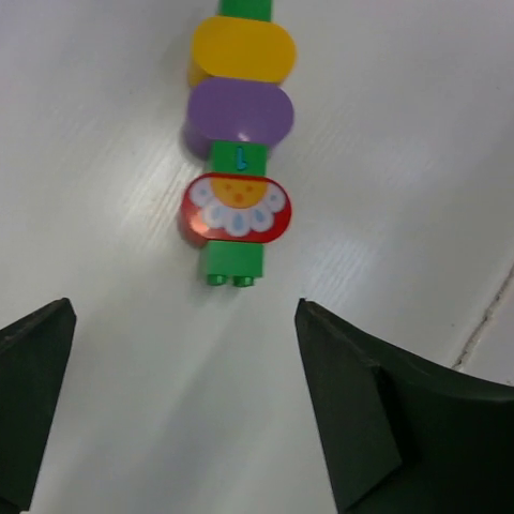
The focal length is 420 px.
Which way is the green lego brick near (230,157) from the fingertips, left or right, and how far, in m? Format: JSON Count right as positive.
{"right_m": 0.024}

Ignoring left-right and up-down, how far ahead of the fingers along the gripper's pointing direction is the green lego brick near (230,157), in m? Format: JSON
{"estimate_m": 0.115}

